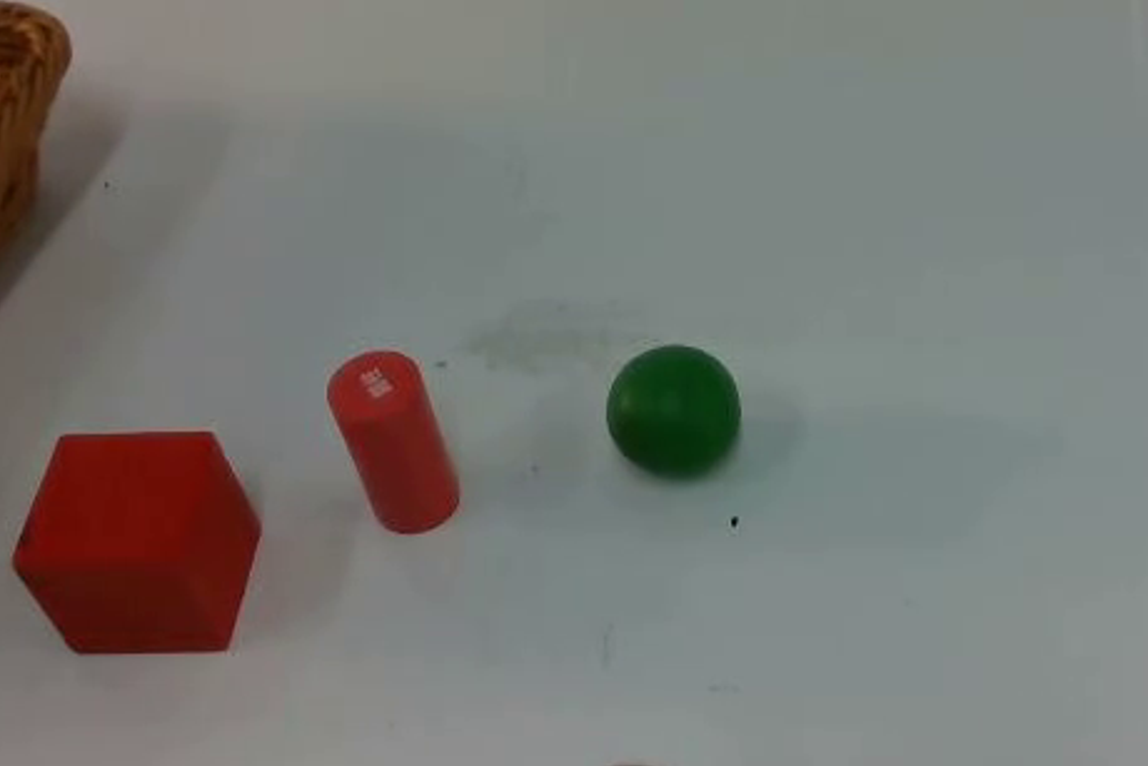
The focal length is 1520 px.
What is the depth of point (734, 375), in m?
0.547
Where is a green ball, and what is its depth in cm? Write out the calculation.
Position in the image: (675, 397)
Edge pixels: (607, 410), (739, 410)
Apparent size = 739 - 607 = 132 px
True size: about 4.4 cm
Depth = focal length * true size / apparent size = 1520 * 4.4 / 132 = 50.7 cm
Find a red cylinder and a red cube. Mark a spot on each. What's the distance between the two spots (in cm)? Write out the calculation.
Red cylinder: pixel (380, 402), depth: about 46.5 cm
Red cube: pixel (141, 530), depth: about 44.8 cm
Difference across the image: about 7.6 cm
Depth difference = 46.5 - 44.8 = 1.7 cm
Straight-line distance = sqrt(difference across the image^2 + depth difference^2) = sqrt(7.6^2 + 1.7^2) = 7.8 cm
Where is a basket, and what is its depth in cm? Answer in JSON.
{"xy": [8, 53], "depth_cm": 59.2}
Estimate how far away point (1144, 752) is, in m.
0.440
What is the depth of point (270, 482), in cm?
52.4
